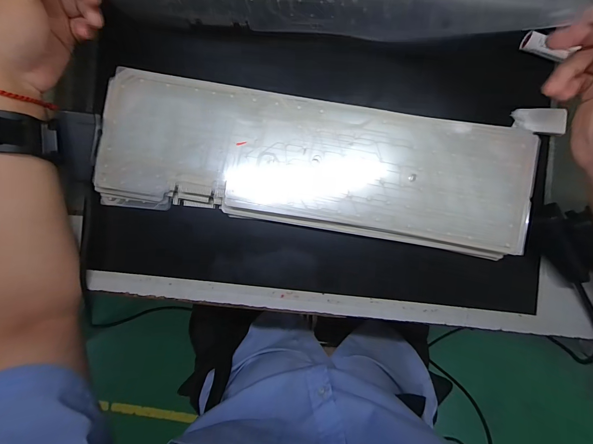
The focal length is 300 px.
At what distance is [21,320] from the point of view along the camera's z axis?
0.28 metres

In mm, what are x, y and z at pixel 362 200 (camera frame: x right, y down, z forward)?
(63, -21, 288)

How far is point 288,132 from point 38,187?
24.3 cm

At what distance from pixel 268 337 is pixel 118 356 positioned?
0.27 m

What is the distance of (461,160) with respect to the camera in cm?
29.0

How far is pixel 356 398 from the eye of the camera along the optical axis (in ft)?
1.06

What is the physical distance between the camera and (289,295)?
1.043 ft

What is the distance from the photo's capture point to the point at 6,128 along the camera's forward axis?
0.847 ft

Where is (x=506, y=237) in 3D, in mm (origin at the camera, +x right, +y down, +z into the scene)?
(194, 14, 279)

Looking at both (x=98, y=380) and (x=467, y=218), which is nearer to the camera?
(x=467, y=218)

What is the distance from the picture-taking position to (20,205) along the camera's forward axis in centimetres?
27.5

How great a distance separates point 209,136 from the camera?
30.4 cm

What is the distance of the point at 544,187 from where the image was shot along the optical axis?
0.993 feet

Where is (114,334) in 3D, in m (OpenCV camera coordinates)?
(-0.312, 0.193, 0.518)

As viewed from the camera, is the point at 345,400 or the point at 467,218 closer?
the point at 467,218

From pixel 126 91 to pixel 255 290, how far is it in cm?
24.5

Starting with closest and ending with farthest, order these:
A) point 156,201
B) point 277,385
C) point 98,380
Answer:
point 156,201 → point 277,385 → point 98,380

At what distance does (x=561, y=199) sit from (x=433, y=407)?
39.1 centimetres

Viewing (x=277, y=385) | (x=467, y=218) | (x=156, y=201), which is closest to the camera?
(x=467, y=218)

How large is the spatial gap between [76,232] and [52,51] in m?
0.18

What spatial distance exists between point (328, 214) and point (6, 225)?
0.941 feet

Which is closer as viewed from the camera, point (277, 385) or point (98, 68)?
point (98, 68)

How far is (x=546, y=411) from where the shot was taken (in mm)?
1046
